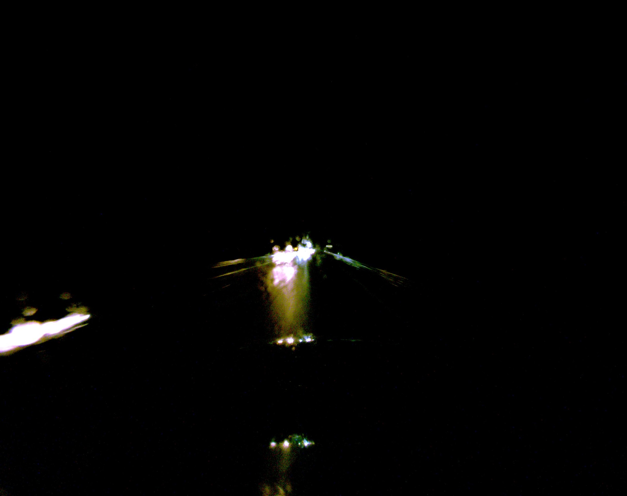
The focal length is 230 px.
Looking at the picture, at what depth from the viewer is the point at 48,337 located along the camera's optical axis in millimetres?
2488

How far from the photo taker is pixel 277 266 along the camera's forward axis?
2403cm

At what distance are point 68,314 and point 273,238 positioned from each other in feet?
112

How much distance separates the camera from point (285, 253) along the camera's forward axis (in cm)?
2422

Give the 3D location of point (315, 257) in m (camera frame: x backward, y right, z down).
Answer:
(-78.85, -0.79, 3.65)

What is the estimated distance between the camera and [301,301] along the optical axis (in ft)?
23.1

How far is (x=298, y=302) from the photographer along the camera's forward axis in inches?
264

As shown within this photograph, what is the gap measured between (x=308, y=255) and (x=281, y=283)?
42895 millimetres

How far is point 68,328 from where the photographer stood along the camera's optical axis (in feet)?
8.74

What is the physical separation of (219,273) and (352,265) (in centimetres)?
1319

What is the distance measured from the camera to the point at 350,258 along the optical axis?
30466 mm

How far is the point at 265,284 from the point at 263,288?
945 millimetres

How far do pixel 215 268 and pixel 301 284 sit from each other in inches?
189

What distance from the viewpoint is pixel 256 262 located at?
24.3 m

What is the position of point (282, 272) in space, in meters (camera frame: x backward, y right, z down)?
(-24.03, -3.59, 2.60)

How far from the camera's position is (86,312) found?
2.79m

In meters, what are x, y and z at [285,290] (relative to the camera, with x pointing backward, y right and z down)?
(-8.53, -1.17, 1.59)
